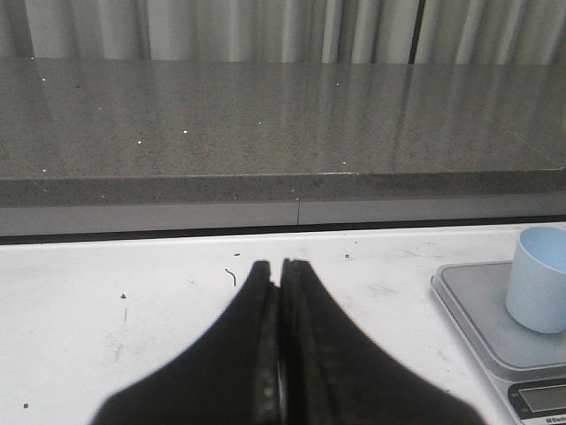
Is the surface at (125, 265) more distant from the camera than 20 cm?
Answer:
Yes
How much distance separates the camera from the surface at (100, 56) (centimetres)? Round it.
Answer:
113
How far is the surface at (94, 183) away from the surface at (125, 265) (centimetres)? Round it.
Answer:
11
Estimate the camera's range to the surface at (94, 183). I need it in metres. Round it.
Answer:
0.55
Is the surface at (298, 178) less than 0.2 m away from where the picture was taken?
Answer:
No
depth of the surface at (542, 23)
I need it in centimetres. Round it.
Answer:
121
